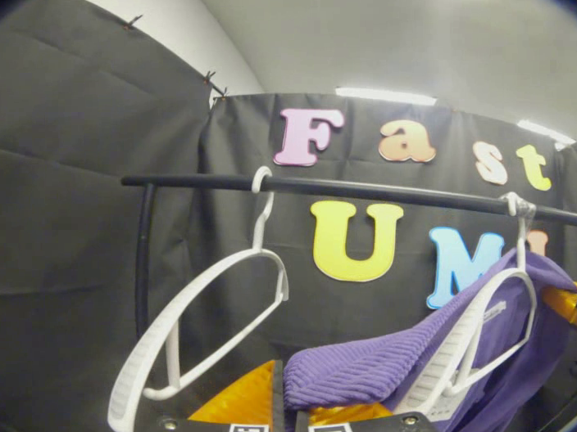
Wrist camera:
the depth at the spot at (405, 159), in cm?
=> 104.8 centimeters
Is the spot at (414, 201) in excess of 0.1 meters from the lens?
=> yes
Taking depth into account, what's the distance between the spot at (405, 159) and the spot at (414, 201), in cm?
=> 91.9 centimeters
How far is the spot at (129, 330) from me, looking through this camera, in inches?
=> 27.9 inches
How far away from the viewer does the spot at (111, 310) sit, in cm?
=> 66.2 centimeters
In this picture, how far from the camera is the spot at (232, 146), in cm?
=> 116.9 centimeters
